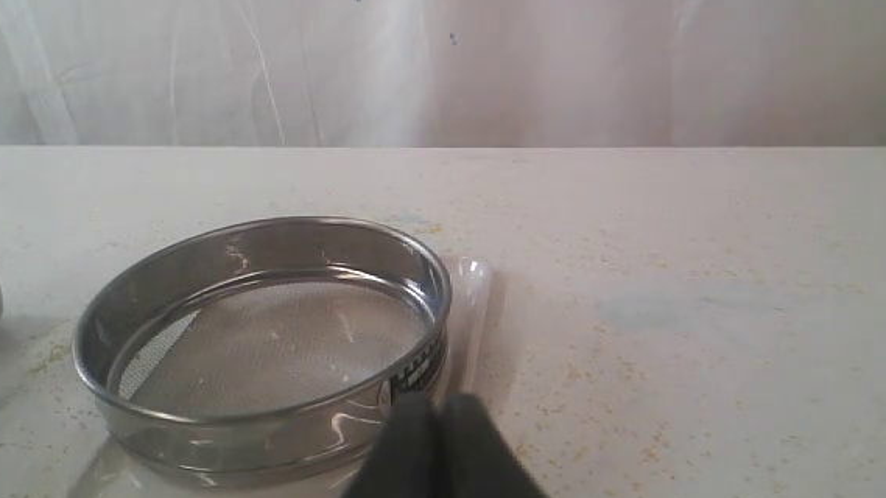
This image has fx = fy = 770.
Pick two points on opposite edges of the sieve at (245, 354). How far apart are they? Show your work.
Actual size ~ 18.6 cm
Endpoints: (84, 381), (445, 321)
Apparent size = sqrt((445 - 84)**2 + (381 - 321)**2) = 366 px
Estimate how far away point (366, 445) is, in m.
0.381
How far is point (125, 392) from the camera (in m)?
0.443
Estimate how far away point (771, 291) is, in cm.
48.2
